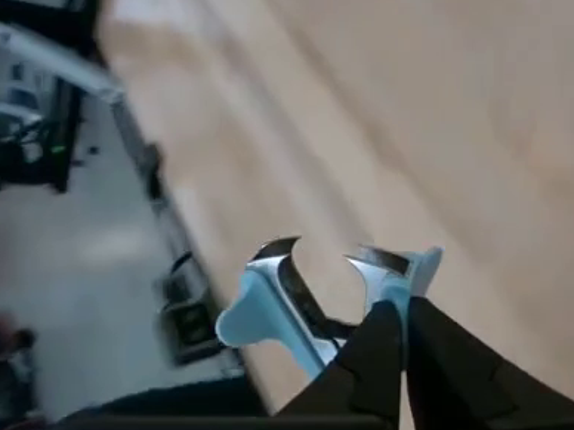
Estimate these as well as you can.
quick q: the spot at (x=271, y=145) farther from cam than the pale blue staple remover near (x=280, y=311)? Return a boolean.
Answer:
true
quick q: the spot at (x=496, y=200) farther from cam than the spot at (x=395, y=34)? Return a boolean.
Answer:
false
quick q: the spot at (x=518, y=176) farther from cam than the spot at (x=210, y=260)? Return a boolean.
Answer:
false
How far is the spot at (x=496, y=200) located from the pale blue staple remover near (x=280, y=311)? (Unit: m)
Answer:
roughly 0.129 meters
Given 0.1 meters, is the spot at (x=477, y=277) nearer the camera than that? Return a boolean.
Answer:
false
